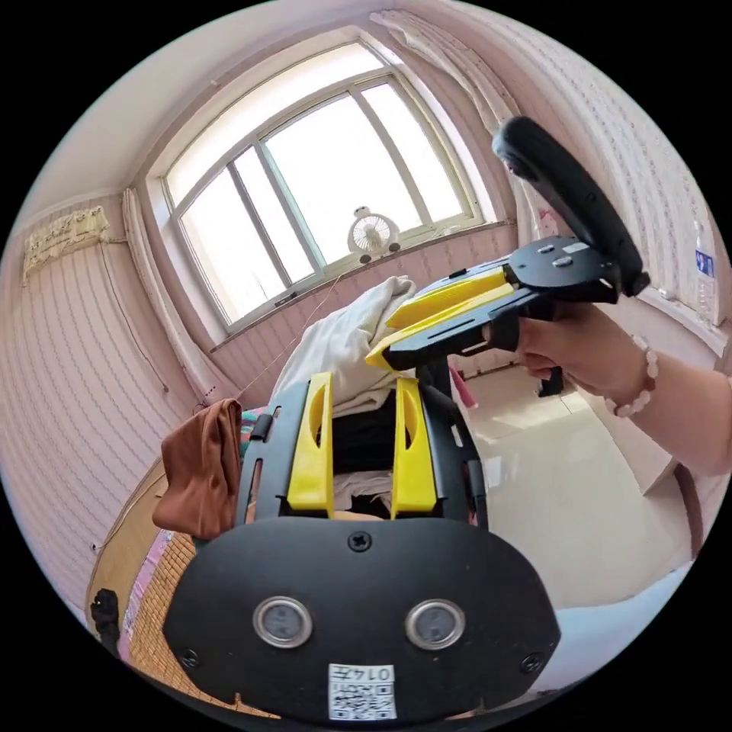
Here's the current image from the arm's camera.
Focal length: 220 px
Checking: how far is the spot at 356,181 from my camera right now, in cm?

105.7 centimetres.

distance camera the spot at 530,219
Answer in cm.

74.1 centimetres.

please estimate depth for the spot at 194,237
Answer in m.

1.312 metres.

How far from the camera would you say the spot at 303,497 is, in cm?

6.1 centimetres.

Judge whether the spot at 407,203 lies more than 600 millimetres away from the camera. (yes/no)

Yes.

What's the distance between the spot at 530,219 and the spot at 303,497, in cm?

138.2 centimetres.

